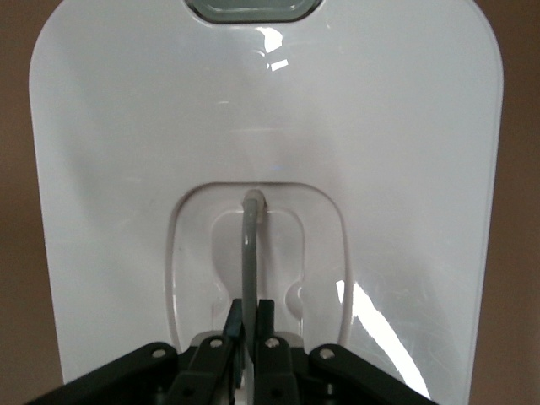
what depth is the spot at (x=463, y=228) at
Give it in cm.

I'd say 16.3 cm.

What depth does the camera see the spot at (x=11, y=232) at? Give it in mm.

It's 428 mm away.

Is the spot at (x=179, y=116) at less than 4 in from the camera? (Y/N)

N

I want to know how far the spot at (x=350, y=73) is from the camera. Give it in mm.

Its depth is about 152 mm.

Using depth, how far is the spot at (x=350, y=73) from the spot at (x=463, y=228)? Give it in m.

Roughly 0.095 m in a straight line.

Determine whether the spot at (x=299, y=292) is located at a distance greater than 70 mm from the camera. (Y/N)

Y

